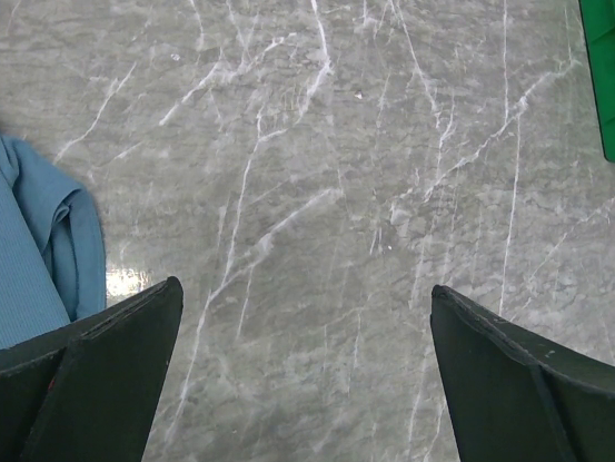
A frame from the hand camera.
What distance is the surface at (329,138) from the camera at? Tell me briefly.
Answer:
I'd estimate 41.8 centimetres.
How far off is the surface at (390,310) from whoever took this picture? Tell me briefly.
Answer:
39.6 centimetres.
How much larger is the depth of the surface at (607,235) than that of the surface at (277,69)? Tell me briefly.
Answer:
11.1 centimetres more distance.
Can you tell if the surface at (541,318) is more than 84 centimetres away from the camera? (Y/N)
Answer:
N.
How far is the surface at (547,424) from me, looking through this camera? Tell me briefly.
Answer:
I'd say 7.0 centimetres.
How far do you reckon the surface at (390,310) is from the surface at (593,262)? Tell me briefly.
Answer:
Roughly 29.2 centimetres in a straight line.
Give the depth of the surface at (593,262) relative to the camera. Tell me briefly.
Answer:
Around 50.7 centimetres.
